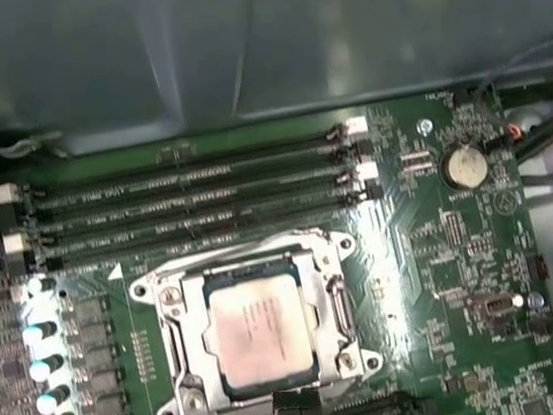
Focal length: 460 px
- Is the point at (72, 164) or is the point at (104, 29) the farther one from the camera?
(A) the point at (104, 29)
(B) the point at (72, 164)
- (B) the point at (72, 164)
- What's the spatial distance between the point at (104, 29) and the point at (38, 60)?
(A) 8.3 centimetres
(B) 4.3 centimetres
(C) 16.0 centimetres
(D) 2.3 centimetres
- (D) 2.3 centimetres
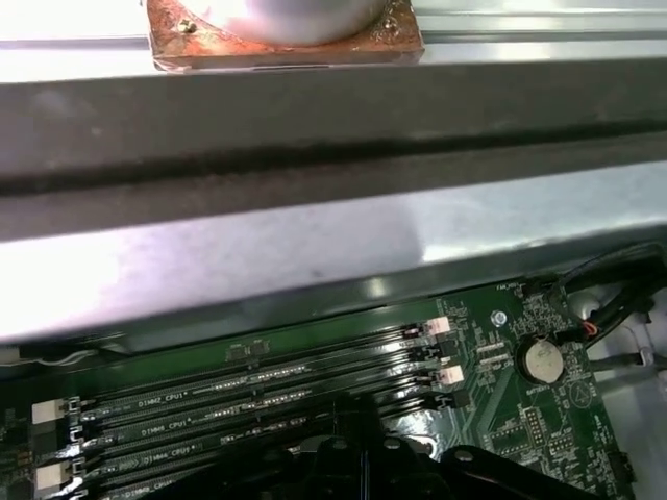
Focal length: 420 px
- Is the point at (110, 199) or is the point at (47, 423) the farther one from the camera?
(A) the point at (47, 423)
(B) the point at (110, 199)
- (A) the point at (47, 423)
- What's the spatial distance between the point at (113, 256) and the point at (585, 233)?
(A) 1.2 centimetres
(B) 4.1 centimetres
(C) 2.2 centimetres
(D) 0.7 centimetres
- (B) 4.1 centimetres
